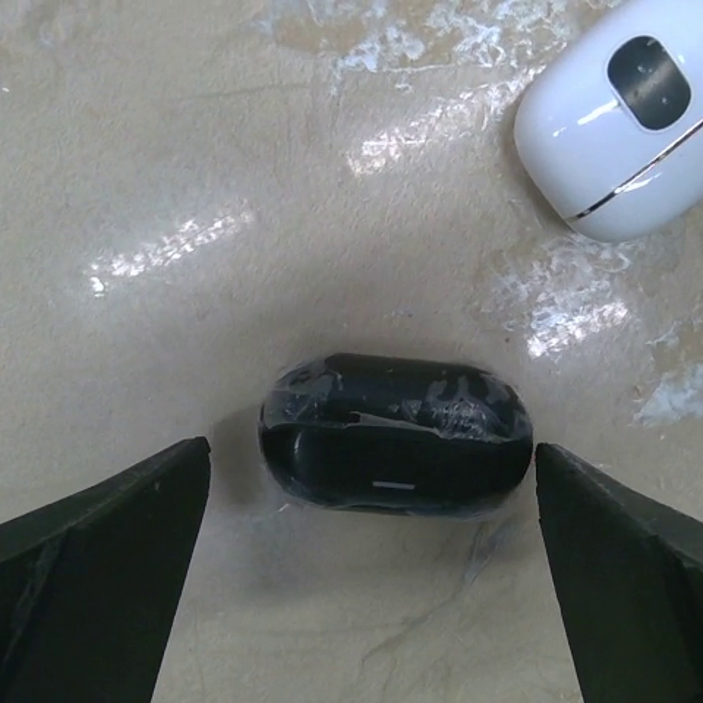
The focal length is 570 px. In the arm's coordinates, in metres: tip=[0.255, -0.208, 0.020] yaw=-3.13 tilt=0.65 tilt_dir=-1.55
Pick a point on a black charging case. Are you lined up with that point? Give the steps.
Black charging case: at (361, 432)
Going straight down, the gripper lands at: (370, 450)
Error right in the image ≈ -0.002 m
Error up in the image ≈ 0.010 m
Image right, in the arm's axes = (cos(yaw), sin(yaw)) = (cos(-3.13), sin(-3.13)) = (-1.000, -0.012)
Image up, in the arm's axes = (-sin(yaw), cos(yaw)) = (0.012, -1.000)
Move = error right * image right + error up * image up = -0.002 * (-1.000, -0.012) + 0.010 * (0.012, -1.000) = (0.002, -0.010) m
New position = tip + move = (0.255, -0.208) + (0.002, -0.010) = (0.257, -0.218) m
Distance to move = sqrt(0.002^2 + (-0.010)^2) = 0.010 m
Lined up (within 0.02 m)? 0.010 < 0.02, so yes
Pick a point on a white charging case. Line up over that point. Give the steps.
White charging case: at (653, 106)
Going straight down, the gripper lands at: (370, 450)
Error right in the image ≈ 0.059 m
Error up in the image ≈ 0.081 m
Image right, in the arm's axes = (cos(yaw), sin(yaw)) = (cos(-3.13), sin(-3.13)) = (-1.000, -0.012)
Image up, in the arm's axes = (-sin(yaw), cos(yaw)) = (0.012, -1.000)
Move = error right * image right + error up * image up = 0.059 * (-1.000, -0.012) + 0.081 * (0.012, -1.000) = (-0.058, -0.082) m
New position = tip + move = (0.255, -0.208) + (-0.058, -0.082) = (0.197, -0.290) m
Distance to move = sqrt((-0.058)^2 + (-0.082)^2) = 0.100 m
Lined up already (within 0.02 m)? 0.100 >= 0.02, so no
